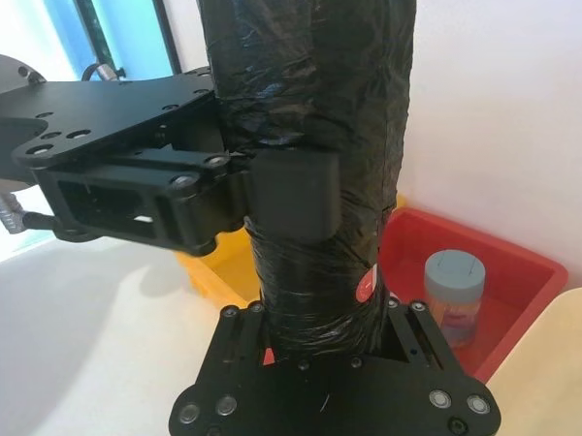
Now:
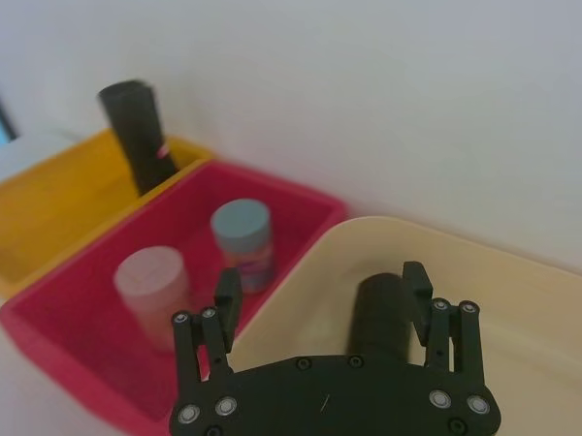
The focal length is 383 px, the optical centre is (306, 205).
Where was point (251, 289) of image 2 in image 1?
[454, 342]
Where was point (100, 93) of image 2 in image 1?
hidden
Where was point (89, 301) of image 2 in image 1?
hidden
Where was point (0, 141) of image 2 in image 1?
hidden
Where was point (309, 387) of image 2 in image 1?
on the gripper
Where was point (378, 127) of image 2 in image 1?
out of view
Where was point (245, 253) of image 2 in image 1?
[458, 305]
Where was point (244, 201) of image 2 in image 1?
[456, 252]
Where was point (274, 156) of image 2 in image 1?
[477, 209]
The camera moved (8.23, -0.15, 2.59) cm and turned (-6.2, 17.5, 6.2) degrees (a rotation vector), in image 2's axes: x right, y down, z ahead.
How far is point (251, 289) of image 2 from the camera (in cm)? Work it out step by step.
In image 1: (454, 342)
Lens distortion: small
Without the rotation = (454, 342) rotated by (6.2, -17.5, -6.2) degrees = (338, 280)
Disparity in x = 338 - 251 = 87 px
Pixels from centre = 338 - 306 = 32 px
Depth = (focal length * move right - pixels from centre * move ahead) / disparity = (383 * 8.23 - 32 * 2.59) / 87 = (3152.09 - 82.88) / 87 = 3069.21 / 87 = 35.3 cm
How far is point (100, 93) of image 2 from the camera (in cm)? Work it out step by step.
In image 1: hidden, so can't triangulate
Depth by eye ~ 35.5 cm
